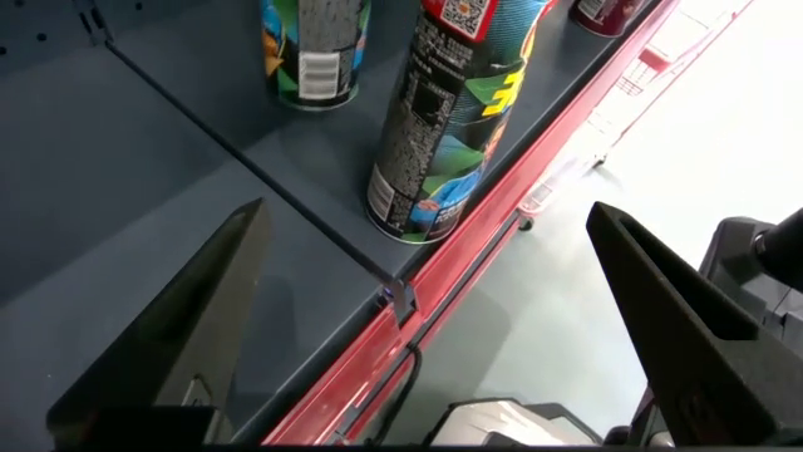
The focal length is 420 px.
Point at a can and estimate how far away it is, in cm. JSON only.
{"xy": [461, 77], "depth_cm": 16.6}
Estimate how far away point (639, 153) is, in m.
1.788
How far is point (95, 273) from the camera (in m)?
0.228
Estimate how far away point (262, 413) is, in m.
0.206
